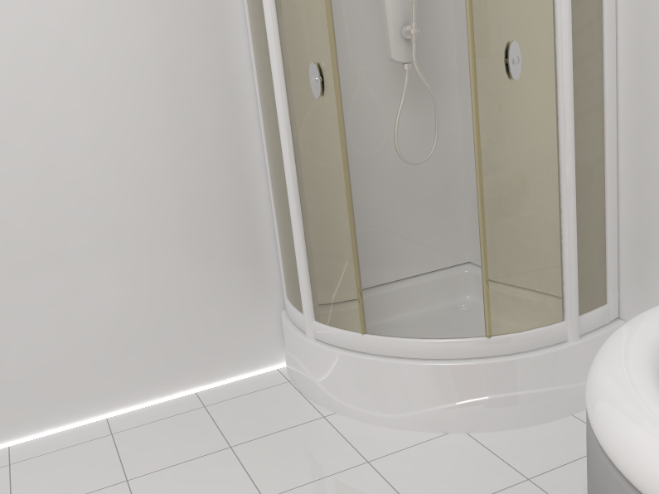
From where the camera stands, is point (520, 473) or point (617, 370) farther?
point (520, 473)

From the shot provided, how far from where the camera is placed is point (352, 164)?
287 cm

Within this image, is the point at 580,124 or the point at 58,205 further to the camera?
the point at 58,205

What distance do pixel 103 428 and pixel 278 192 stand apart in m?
1.04

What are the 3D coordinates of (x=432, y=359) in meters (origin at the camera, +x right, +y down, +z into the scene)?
(0.32, 0.35, 2.31)

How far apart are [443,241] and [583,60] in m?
1.14

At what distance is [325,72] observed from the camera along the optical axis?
219cm

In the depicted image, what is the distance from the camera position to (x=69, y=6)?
237cm

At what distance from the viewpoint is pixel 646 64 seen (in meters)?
2.12

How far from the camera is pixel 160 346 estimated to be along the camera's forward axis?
2.73 metres

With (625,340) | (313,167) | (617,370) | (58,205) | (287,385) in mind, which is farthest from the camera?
(287,385)

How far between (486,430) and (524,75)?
42.7 inches

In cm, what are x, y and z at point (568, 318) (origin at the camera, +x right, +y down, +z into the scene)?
(75, 22, 229)

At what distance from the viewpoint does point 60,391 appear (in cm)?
261

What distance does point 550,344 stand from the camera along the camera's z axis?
229cm

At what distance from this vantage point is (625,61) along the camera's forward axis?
86.1 inches

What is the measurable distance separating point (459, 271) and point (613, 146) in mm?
998

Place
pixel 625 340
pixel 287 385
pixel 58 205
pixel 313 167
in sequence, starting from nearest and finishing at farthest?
pixel 625 340 < pixel 313 167 < pixel 58 205 < pixel 287 385

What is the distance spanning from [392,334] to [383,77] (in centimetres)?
100

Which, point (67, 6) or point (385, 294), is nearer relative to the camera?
point (67, 6)

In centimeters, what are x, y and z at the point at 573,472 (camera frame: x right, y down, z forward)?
(68, 63, 205)

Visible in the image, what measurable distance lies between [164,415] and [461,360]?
3.62 ft

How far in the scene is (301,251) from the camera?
8.13 ft
